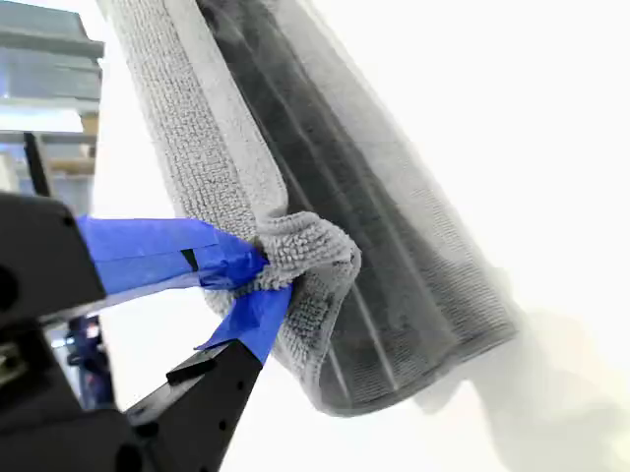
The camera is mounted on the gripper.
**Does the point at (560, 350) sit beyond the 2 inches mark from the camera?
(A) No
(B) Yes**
B

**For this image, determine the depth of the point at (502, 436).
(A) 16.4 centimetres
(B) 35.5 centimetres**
A

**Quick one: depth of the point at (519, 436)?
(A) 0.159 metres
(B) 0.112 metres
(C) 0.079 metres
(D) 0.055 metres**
A

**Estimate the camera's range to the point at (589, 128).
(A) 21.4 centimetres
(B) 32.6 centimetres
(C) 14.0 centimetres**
C

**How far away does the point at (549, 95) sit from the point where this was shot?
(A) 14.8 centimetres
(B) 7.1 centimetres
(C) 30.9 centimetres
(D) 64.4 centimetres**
A

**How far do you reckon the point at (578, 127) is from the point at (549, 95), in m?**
0.015 metres

